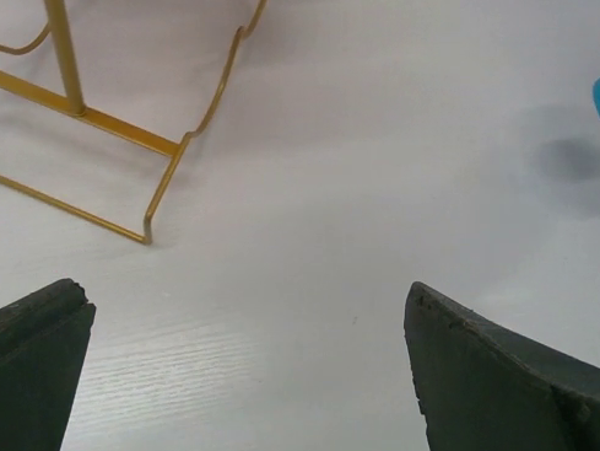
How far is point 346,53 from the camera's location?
18.61 inches

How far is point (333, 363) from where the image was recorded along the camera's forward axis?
0.362 m

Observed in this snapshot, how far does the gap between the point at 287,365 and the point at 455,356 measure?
25.7 centimetres

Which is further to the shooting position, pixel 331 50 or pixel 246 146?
pixel 331 50

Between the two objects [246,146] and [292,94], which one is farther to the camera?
[292,94]

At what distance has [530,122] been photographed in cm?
48.4

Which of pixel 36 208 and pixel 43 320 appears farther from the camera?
pixel 36 208

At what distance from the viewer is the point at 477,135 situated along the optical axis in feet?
1.529

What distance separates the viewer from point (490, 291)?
40.9 cm

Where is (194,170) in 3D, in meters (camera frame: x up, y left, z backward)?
(0.042, 0.080, -0.398)

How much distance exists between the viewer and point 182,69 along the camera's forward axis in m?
0.431

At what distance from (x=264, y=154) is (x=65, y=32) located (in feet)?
0.576

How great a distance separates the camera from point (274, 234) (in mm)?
391

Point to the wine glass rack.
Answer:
(59, 28)

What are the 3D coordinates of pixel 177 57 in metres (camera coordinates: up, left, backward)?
(0.139, 0.102, -0.435)

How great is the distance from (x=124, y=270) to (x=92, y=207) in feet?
0.176

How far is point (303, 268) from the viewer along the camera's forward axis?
38.5cm

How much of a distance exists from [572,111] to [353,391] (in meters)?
0.332
